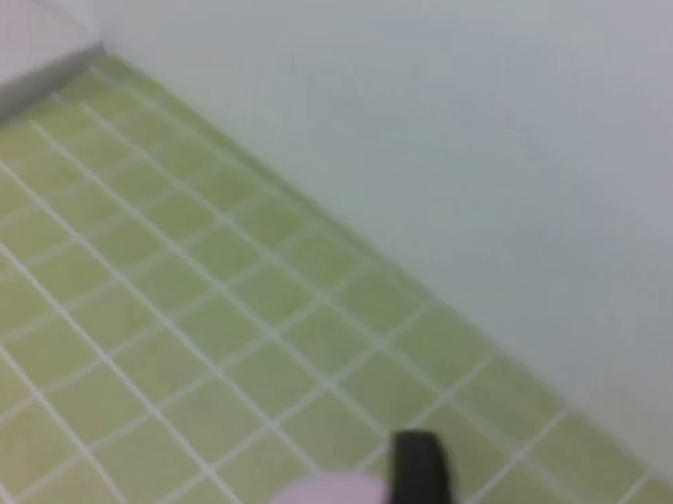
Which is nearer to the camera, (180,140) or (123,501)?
(123,501)

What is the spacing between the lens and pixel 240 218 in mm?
483

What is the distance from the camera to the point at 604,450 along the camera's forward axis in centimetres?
37.9

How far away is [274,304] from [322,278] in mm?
32

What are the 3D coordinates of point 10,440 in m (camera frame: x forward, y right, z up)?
(0.367, -0.146, -0.085)

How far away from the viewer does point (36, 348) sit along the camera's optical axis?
1.338ft

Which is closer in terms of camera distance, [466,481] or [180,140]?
[466,481]

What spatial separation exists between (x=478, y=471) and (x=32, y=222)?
0.942 feet

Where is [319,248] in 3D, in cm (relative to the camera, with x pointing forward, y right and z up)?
(46.8, -1.0, 0.2)

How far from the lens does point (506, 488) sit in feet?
1.19

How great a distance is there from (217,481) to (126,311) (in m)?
0.12

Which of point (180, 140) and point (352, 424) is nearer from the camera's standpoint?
point (352, 424)

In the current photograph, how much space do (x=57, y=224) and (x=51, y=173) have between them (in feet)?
0.16

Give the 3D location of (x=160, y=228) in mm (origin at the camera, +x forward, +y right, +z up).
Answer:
(475, -102, 14)

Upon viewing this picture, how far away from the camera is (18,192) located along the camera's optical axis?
0.49 m

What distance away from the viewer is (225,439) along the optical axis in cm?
37.3

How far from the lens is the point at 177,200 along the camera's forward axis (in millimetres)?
493

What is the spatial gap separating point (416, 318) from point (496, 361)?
0.05 m

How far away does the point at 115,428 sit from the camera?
37.5 centimetres

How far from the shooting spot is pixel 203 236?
47.2 cm
